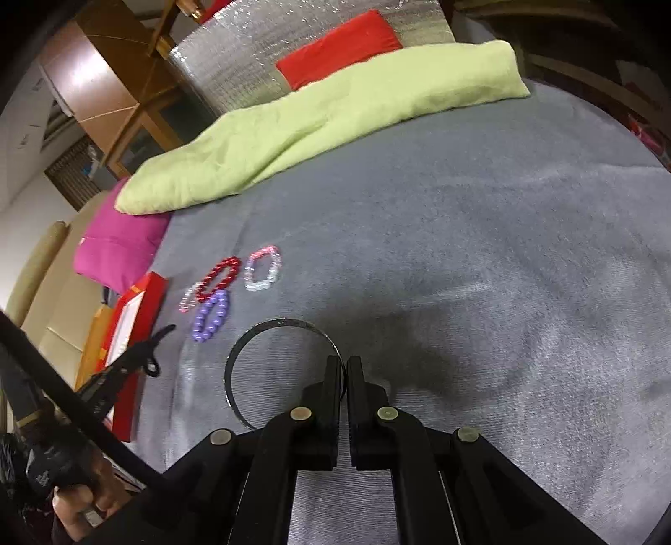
From this vantage point, how far off is point column 205, row 293? Roughly is fine.
approx. 28 cm
Point column 188, row 99 and point column 283, row 221: which one is nearer to the camera?
point column 283, row 221
Depth estimate for point column 331, row 369, please. Roughly is fine.
approx. 11 cm
Is point column 234, row 124 at less than 27 cm from the camera? Return a boolean.
false
What's the camera depth reading for point column 534, row 411? Roughly is fine.
approx. 9 cm
